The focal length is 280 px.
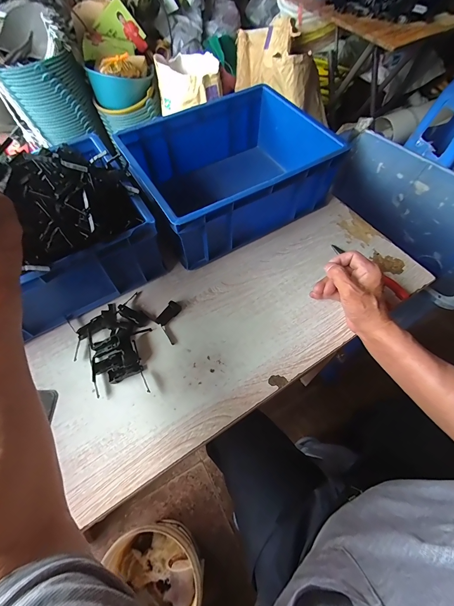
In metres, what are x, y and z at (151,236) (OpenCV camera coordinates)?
(-0.111, -0.098, 0.417)

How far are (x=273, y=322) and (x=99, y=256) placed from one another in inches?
11.08

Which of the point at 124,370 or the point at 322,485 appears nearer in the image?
the point at 124,370

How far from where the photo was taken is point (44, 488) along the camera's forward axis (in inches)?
8.84

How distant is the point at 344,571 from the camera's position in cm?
25.9

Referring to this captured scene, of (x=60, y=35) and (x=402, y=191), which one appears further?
(x=60, y=35)

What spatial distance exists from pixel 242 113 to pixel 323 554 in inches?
28.93

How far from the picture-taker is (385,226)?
93.4 cm

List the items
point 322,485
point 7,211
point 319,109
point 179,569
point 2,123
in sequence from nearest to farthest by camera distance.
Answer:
point 7,211 → point 322,485 → point 179,569 → point 2,123 → point 319,109

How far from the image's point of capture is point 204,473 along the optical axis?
1005 mm

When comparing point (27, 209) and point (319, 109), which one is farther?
point (319, 109)

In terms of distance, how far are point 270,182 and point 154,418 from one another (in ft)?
1.271

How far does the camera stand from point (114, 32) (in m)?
1.483

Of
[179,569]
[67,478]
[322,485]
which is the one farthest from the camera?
[179,569]

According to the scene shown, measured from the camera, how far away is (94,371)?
1.354ft

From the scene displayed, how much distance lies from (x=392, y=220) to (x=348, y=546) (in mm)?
894

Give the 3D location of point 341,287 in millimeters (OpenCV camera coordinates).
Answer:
(165, -22, 406)

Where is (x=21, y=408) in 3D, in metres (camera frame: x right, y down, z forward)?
(-0.177, 0.091, 0.244)

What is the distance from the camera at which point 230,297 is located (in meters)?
0.486

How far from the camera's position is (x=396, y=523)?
0.294 metres

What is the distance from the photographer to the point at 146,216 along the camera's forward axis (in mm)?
408

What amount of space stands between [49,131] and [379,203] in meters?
1.391

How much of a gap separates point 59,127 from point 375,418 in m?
1.649
